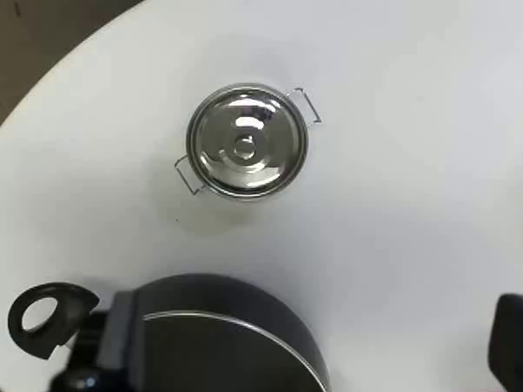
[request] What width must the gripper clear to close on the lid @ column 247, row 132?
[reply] 0.103 m.
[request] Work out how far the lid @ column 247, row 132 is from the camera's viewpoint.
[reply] 0.542 m.
